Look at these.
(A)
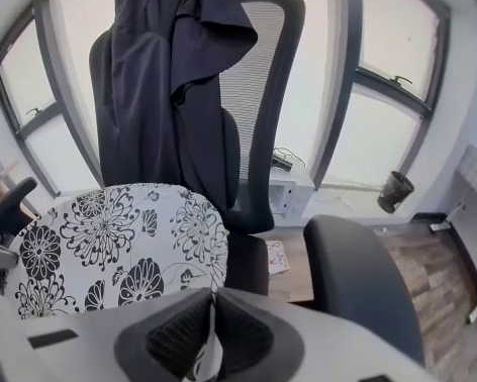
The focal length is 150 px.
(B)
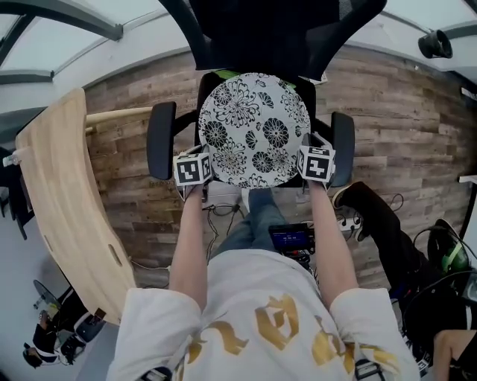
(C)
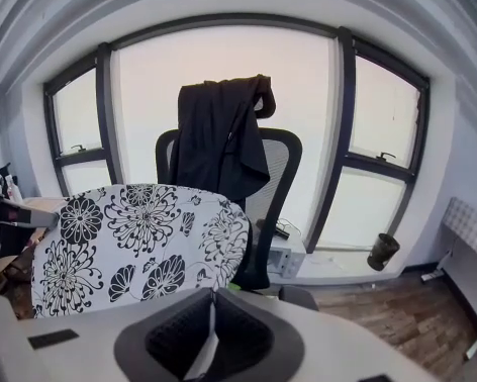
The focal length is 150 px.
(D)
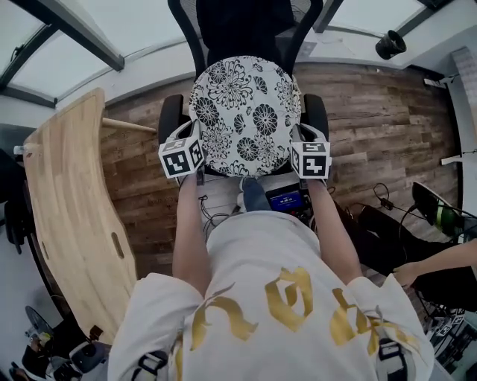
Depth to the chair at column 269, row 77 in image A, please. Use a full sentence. The range from the camera to the chair at column 269, row 77 in image A is 23.5 centimetres.
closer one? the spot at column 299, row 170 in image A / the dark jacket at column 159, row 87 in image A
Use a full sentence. Comparing the spot at column 299, row 170 in image A with the dark jacket at column 159, row 87 in image A, the nearer to the camera is the dark jacket at column 159, row 87 in image A.
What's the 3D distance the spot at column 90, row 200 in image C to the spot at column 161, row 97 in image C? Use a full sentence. Taking depth into account, the spot at column 90, row 200 in image C and the spot at column 161, row 97 in image C are 100.6 centimetres apart.
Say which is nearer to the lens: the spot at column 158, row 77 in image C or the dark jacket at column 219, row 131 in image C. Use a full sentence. Between the spot at column 158, row 77 in image C and the dark jacket at column 219, row 131 in image C, the one more in the foreground is the dark jacket at column 219, row 131 in image C.
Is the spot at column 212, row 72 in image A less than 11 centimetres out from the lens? No.
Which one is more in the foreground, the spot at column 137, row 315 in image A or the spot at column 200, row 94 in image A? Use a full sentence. Of the spot at column 137, row 315 in image A and the spot at column 200, row 94 in image A, the lower depth value goes to the spot at column 137, row 315 in image A.
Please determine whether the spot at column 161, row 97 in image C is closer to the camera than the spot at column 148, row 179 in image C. Yes.
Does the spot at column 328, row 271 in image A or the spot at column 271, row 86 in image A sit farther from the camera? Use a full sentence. Of the two, the spot at column 328, row 271 in image A and the spot at column 271, row 86 in image A, the farther is the spot at column 271, row 86 in image A.
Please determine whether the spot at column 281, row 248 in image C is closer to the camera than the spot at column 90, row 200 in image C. No.
